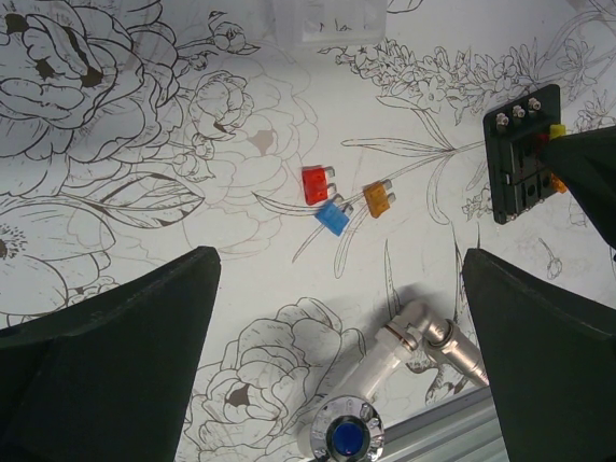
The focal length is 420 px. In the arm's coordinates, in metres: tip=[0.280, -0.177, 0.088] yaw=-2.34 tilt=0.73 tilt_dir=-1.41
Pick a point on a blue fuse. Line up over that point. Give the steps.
Blue fuse: pixel (334, 219)
Going straight down, the gripper lands at: (257, 195)
Gap right in the image ≈ 0.044 m
Gap up in the image ≈ -0.019 m
Image right, in the arm's axes = (cos(yaw), sin(yaw)) = (cos(-2.34), sin(-2.34)) = (-0.696, -0.718)
Image up, in the arm's axes = (-sin(yaw), cos(yaw)) = (0.718, -0.696)
Move = gap right × image right + gap up × image up = 0.044 × (-0.696, -0.718) + (-0.019) × (0.718, -0.696) = (-0.044, -0.018) m
New position = tip + move = (0.280, -0.177) + (-0.044, -0.018) = (0.236, -0.195) m
Distance to move = √((-0.044)² + (-0.018)²) = 0.048 m
Lined up before the move (within 0.02 m)? 0.048 ≥ 0.02, so no
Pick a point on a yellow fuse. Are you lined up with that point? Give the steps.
Yellow fuse: pixel (379, 200)
Going straight down, the gripper lands at: (257, 195)
Gap right in the image ≈ 0.073 m
Gap up in the image ≈ -0.013 m
Image right, in the arm's axes = (cos(yaw), sin(yaw)) = (cos(-2.34), sin(-2.34)) = (-0.696, -0.718)
Image up, in the arm's axes = (-sin(yaw), cos(yaw)) = (0.718, -0.696)
Move = gap right × image right + gap up × image up = 0.073 × (-0.696, -0.718) + (-0.013) × (0.718, -0.696) = (-0.060, -0.043) m
New position = tip + move = (0.280, -0.177) + (-0.060, -0.043) = (0.220, -0.220) m
Distance to move = √((-0.060)² + (-0.043)²) = 0.074 m
Lined up (within 0.02 m)? 0.074 ≥ 0.02, so no
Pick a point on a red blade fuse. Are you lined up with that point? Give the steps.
Red blade fuse: pixel (315, 177)
Going straight down, the gripper lands at: (257, 195)
Gap right in the image ≈ 0.031 m
Gap up in the image ≈ 0.007 m
Image right, in the arm's axes = (cos(yaw), sin(yaw)) = (cos(-2.34), sin(-2.34)) = (-0.696, -0.718)
Image up, in the arm's axes = (-sin(yaw), cos(yaw)) = (0.718, -0.696)
Move = gap right × image right + gap up × image up = 0.031 × (-0.696, -0.718) + 0.007 × (0.718, -0.696) = (-0.017, -0.027) m
New position = tip + move = (0.280, -0.177) + (-0.017, -0.027) = (0.263, -0.204) m
Distance to move = √((-0.017)² + (-0.027)²) = 0.032 m
Lined up (within 0.02 m)? 0.032 ≥ 0.02, so no
